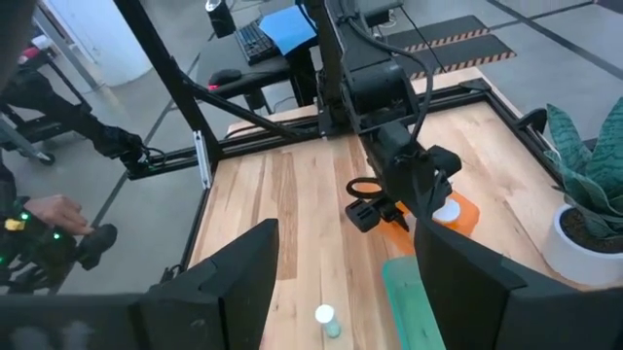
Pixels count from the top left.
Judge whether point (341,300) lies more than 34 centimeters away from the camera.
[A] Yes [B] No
A
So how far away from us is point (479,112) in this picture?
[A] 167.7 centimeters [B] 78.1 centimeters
B
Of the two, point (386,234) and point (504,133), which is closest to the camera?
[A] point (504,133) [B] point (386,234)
B
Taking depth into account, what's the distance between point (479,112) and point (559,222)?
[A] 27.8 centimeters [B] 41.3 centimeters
B
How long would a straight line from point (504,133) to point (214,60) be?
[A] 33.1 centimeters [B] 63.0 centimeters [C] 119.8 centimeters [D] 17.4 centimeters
C
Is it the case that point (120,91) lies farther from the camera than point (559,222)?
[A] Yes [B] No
A
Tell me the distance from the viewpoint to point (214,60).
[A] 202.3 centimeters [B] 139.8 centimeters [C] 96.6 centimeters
B
